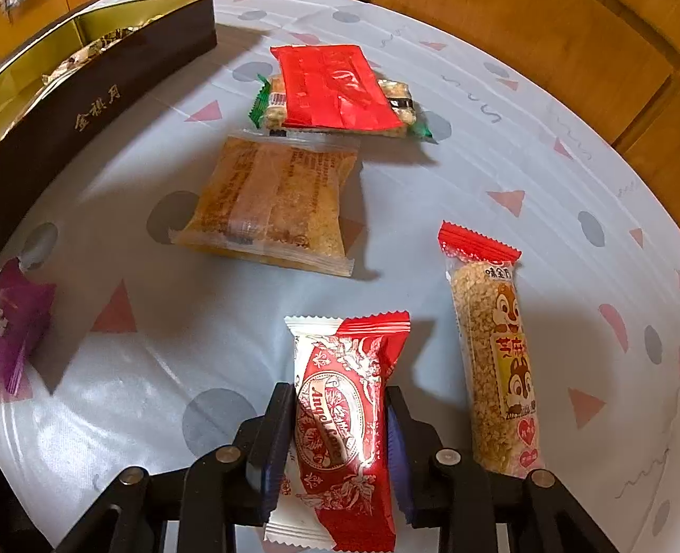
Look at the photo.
point 361,157 camera depth (centimeters) = 18
distance from camera to point 439,82 (centimeters) = 23
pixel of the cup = No cup in this image.
the green-ended bar distance from lens (centimeters) = 18
